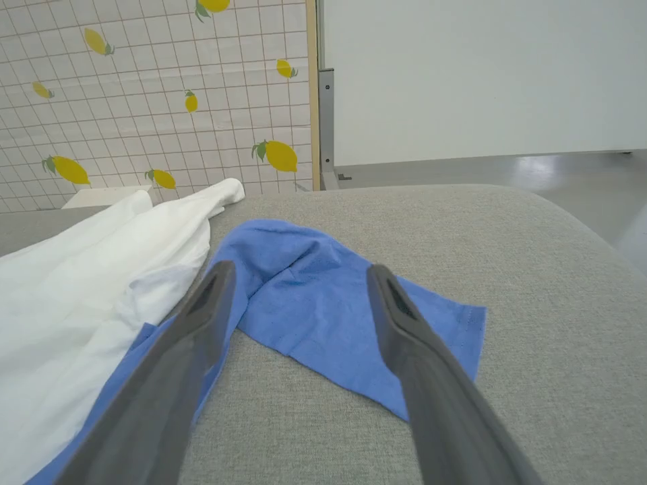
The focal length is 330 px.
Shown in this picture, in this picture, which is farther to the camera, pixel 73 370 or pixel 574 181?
pixel 574 181

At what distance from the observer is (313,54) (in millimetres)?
742

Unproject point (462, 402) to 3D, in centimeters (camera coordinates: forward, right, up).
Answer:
(6.5, 2.6, -3.0)

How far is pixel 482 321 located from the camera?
244 mm

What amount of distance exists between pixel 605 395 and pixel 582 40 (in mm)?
1082

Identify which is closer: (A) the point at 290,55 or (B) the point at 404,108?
(A) the point at 290,55

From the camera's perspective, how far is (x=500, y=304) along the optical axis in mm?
273

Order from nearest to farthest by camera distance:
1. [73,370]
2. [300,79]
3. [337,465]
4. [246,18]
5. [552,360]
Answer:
[337,465], [73,370], [552,360], [246,18], [300,79]

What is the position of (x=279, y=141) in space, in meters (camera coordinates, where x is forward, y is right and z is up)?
(0.855, -0.114, 0.261)

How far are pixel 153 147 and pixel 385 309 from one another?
3.003ft

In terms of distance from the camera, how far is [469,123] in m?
1.05

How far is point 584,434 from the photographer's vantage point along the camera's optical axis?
0.20 metres

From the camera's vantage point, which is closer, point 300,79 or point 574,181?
point 300,79

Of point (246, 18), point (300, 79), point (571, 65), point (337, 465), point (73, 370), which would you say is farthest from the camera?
point (571, 65)

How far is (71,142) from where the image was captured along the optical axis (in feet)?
2.62

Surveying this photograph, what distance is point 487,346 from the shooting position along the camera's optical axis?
9.46 inches

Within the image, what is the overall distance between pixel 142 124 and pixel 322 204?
25.62 inches

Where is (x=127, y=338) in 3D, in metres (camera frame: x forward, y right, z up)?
(0.217, -0.135, -0.067)

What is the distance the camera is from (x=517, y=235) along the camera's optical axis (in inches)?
13.93

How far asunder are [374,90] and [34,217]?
2.857 ft

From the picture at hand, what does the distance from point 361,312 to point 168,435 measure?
0.664ft

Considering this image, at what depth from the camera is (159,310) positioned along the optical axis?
237 mm

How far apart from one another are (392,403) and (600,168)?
139.3cm
